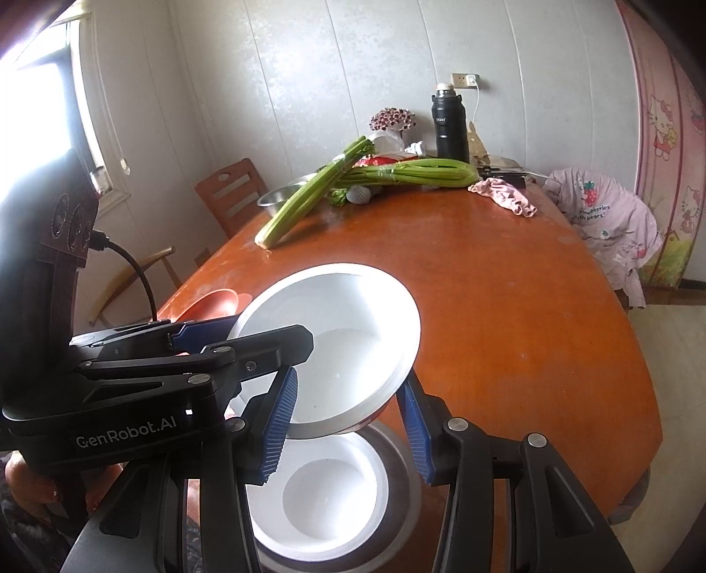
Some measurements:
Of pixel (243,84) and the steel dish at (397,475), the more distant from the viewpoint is pixel (243,84).
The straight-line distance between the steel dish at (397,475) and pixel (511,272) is 33.5 cm.
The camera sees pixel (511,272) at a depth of 35.6 cm.
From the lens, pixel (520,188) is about 59.6 cm away.
